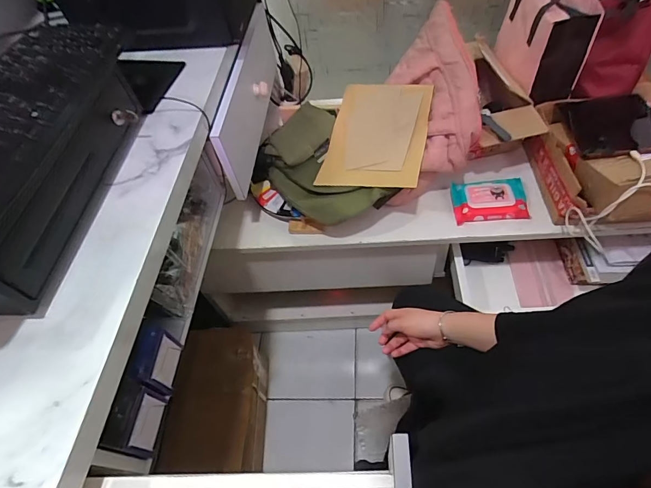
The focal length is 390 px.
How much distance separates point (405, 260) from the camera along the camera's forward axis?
0.852 meters

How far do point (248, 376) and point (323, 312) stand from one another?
29.5 cm

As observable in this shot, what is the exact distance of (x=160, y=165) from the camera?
1.797 feet

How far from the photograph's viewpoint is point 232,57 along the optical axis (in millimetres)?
734

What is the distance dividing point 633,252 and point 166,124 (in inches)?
36.19

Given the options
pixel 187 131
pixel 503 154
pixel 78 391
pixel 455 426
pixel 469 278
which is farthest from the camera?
pixel 469 278

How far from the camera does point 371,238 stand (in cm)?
77.7

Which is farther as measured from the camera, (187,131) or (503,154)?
(503,154)

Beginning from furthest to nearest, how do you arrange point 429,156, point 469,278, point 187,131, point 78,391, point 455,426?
point 469,278, point 429,156, point 187,131, point 78,391, point 455,426

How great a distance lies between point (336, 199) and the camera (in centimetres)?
75.8

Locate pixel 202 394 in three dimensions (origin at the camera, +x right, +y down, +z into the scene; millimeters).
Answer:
(-258, 322, 851)

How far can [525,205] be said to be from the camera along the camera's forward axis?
75.6cm

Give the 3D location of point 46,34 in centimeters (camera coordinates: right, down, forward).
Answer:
(-38.1, -28.9, 56.6)

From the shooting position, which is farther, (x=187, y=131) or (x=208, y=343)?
(x=208, y=343)

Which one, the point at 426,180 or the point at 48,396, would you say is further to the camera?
the point at 426,180

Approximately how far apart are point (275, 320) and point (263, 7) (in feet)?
2.720

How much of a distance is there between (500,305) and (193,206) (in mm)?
732

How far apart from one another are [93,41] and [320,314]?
2.765ft

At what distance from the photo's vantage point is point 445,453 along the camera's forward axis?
27.1cm

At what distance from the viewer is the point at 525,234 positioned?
2.427ft

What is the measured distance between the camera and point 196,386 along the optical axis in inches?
33.37

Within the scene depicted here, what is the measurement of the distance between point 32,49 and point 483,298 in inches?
37.30

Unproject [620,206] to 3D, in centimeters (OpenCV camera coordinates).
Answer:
(47.3, -5.9, 58.0)
